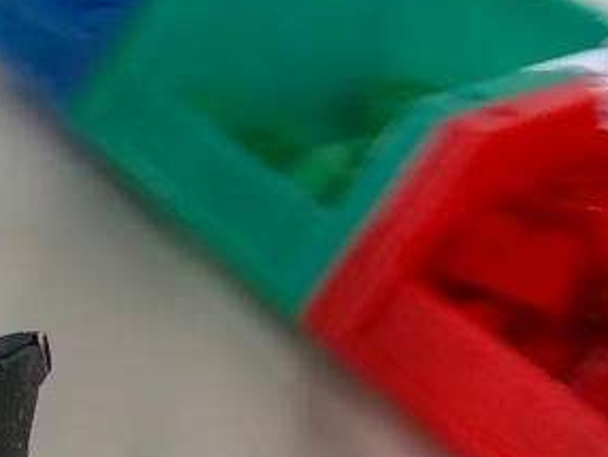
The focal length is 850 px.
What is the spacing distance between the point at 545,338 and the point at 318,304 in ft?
0.20

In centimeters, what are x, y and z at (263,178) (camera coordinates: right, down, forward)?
(-1.2, -1.4, 24.7)

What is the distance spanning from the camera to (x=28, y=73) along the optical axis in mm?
301

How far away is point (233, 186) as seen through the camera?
0.25 meters

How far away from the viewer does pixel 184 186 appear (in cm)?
26.1

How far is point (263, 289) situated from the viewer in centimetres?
24.2

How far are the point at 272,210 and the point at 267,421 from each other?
6.1cm

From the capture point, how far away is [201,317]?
250 millimetres

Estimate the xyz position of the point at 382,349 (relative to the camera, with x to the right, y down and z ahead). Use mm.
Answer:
(21, 32, 220)

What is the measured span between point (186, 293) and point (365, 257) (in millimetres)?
64

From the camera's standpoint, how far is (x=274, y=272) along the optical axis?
0.24 metres

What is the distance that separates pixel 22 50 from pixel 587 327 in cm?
21.4

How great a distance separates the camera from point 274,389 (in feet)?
0.75

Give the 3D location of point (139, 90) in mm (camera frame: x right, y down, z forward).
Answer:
(-53, -44, 278)

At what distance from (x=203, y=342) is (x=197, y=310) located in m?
0.01

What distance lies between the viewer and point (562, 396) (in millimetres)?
198

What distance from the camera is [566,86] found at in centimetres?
25.8
